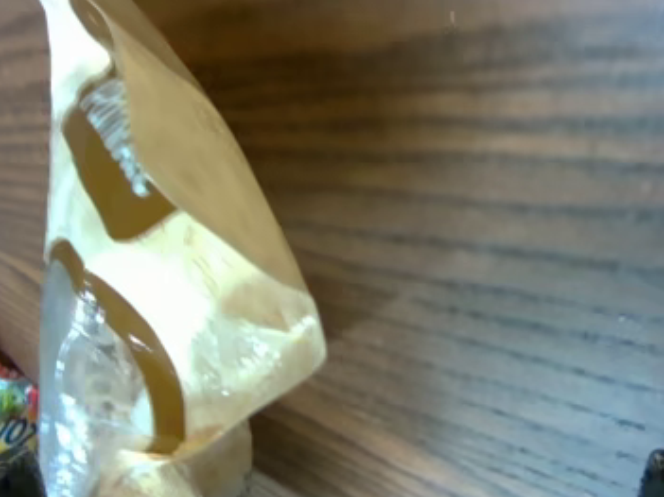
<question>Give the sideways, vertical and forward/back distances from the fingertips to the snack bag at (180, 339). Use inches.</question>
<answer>Left: 1.1 inches, up: 0.5 inches, forward: 0.9 inches</answer>
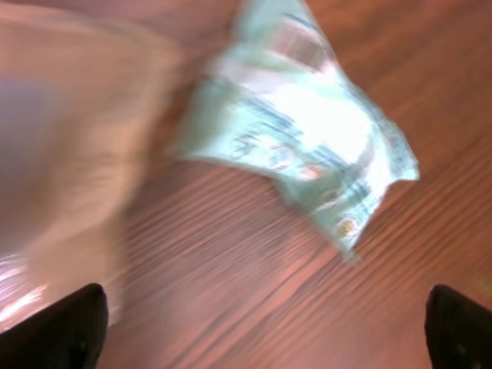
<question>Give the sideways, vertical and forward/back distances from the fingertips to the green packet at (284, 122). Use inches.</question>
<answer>Right: 0.5 inches, up: 0.9 inches, forward: 4.1 inches</answer>
